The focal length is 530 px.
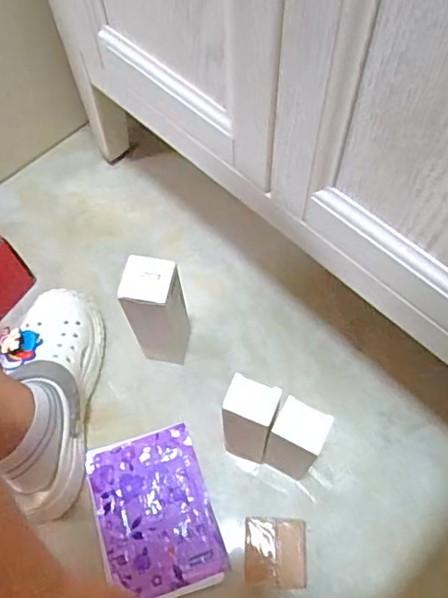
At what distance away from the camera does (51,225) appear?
75.5cm

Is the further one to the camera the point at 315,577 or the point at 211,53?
the point at 315,577

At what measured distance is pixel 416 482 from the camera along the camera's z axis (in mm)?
598

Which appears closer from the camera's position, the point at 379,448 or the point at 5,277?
the point at 379,448

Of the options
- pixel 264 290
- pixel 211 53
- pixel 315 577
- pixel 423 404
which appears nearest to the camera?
pixel 211 53

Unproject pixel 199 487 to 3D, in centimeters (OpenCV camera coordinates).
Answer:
(-2.8, 21.0, 59.0)

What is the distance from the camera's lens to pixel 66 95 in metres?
0.813

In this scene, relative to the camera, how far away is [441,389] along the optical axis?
0.623 m

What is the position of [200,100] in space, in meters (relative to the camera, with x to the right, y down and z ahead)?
(-0.021, -0.182, 0.488)

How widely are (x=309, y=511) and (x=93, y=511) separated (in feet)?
0.782

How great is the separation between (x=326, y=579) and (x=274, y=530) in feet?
0.585

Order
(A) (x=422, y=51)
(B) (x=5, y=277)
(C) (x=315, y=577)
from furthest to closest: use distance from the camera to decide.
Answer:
(B) (x=5, y=277) → (C) (x=315, y=577) → (A) (x=422, y=51)

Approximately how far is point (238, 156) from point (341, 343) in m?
0.280

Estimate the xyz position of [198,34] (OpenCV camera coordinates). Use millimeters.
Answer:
(-22, -226, 456)

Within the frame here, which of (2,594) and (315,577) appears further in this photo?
(315,577)

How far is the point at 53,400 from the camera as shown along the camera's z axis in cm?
56.0

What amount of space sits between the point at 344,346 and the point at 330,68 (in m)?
0.383

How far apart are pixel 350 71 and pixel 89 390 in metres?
0.462

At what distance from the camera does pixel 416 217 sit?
15.42 inches

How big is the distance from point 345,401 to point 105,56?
1.560 ft

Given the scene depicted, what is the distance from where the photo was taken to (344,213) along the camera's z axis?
45.0cm

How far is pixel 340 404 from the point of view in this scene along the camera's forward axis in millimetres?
638

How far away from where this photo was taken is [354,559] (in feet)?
1.887
